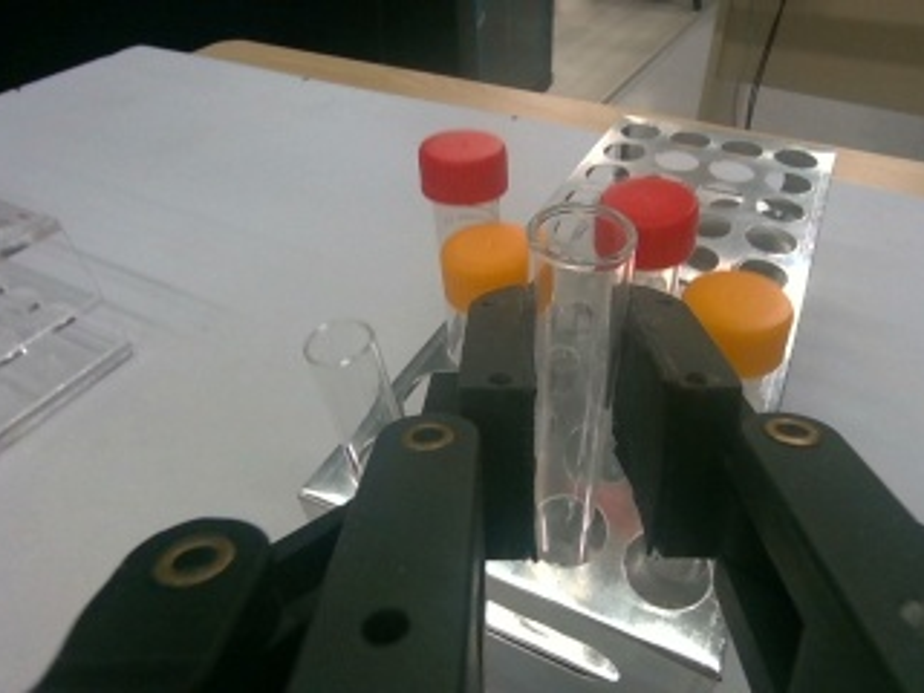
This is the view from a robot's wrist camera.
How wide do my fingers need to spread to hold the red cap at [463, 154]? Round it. 2 centimetres
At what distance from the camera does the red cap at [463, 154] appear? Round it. 15 centimetres
